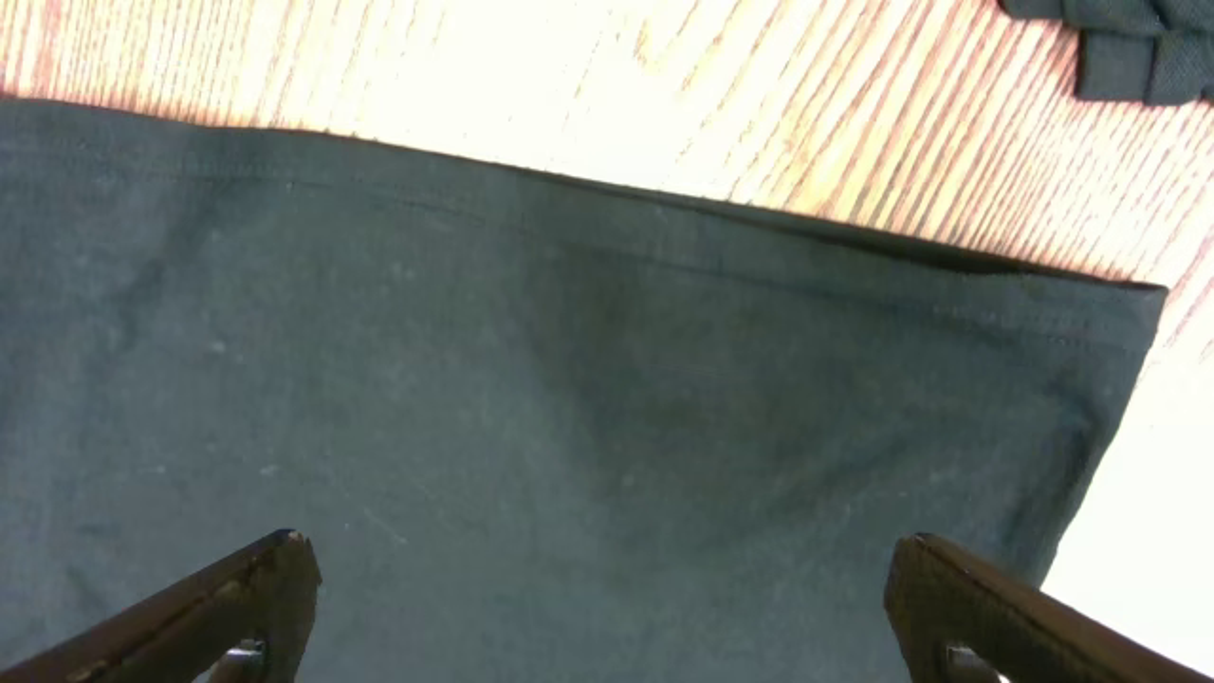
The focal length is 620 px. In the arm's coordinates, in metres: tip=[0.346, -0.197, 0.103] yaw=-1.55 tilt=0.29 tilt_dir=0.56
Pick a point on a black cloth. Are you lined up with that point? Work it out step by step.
Black cloth: at (604, 406)
Going straight down, the gripper lands at: (654, 387)
Gap right in the image: about -0.016 m
Gap up in the image: about -0.007 m
Image right, in the arm's axes = (cos(yaw), sin(yaw)) = (cos(-1.55), sin(-1.55)) = (0.021, -1.000)
Image up, in the arm's axes = (-sin(yaw), cos(yaw)) = (1.000, 0.021)
Move = gap right * image right + gap up * image up = -0.016 * (0.021, -1.000) + (-0.007) * (1.000, 0.021) = (-0.007, 0.016) m
New position = tip + move = (0.346, -0.197) + (-0.007, 0.016) = (0.339, -0.181) m
Distance to move = sqrt((-0.007)^2 + 0.016^2) = 0.017 m
Lined up (within 0.02 m)? 0.017 < 0.02, so yes
